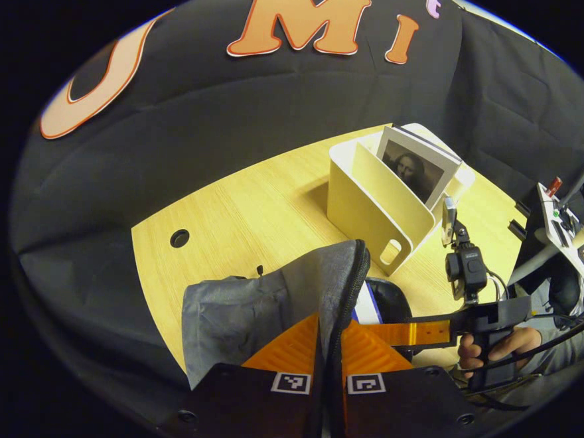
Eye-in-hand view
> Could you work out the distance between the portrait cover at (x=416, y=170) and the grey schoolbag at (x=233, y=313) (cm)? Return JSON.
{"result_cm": 44}
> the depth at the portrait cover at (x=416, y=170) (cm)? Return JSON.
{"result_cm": 33}
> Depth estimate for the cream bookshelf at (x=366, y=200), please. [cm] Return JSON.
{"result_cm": 33}
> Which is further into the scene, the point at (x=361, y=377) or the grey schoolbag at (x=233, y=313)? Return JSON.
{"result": "grey schoolbag at (x=233, y=313)"}
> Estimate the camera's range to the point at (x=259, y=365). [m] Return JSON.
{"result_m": 0.07}
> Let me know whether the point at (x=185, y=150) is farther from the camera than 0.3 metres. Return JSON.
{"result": true}
